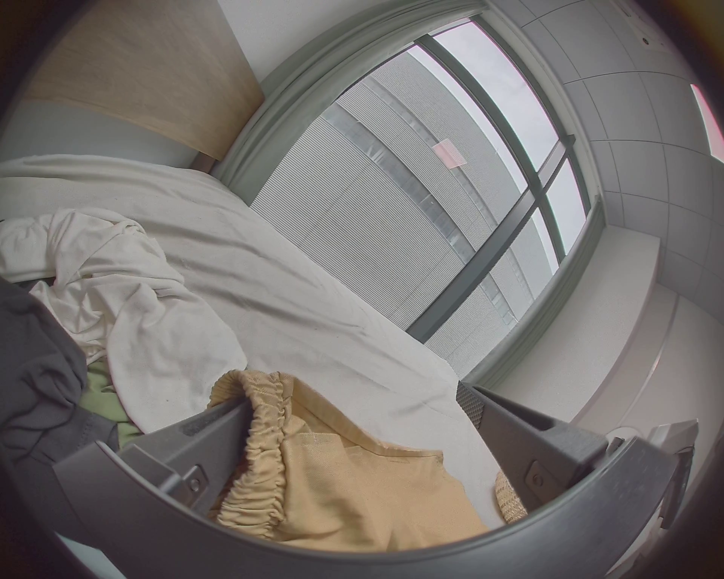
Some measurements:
Along the camera's viewing axis, the point at (522, 297) is 1395 millimetres out.
Along the camera's viewing axis, the point at (390, 274) is 1240 millimetres out.
Along the camera's viewing axis, the point at (306, 228) is 1036 millimetres out.
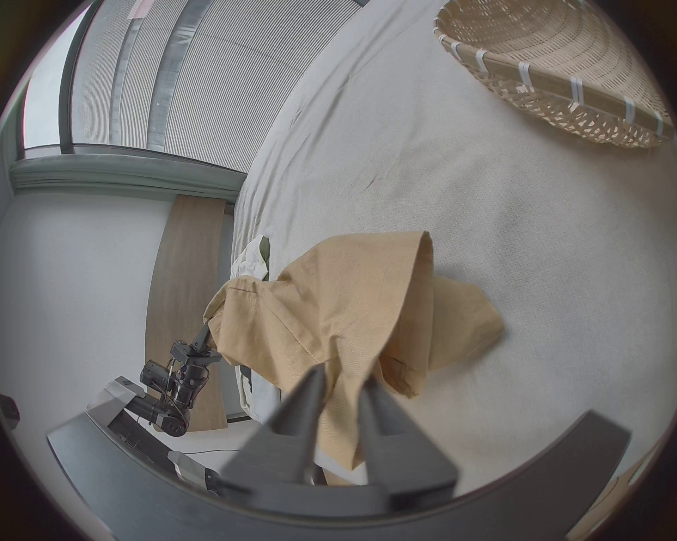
Along the camera's viewing axis, the point at (196, 242) is 990 millimetres out.
Along the camera's viewing axis, the point at (228, 129) is 873 millimetres out.
Along the camera's viewing axis, the point at (272, 193) is 562 millimetres out.
